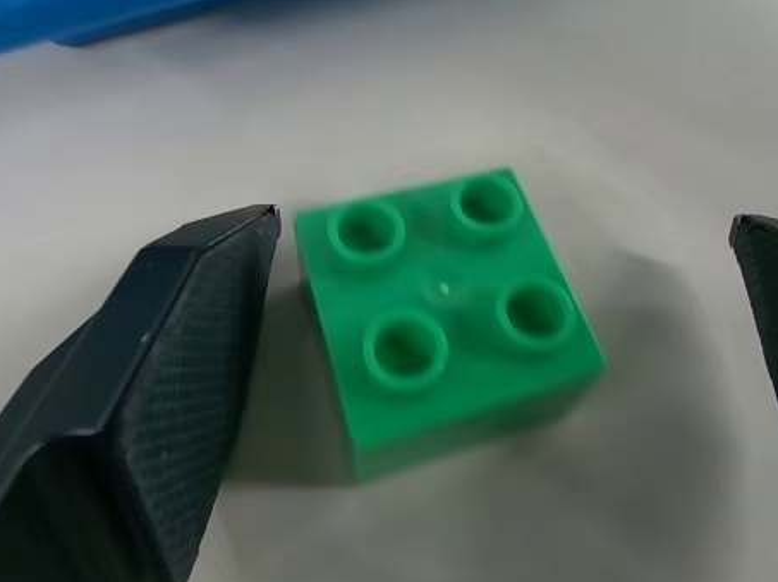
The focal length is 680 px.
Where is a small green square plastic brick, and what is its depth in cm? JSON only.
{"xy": [459, 340], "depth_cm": 8.2}
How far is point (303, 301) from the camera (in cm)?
10.0
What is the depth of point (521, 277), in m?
0.087
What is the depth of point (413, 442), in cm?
7.8
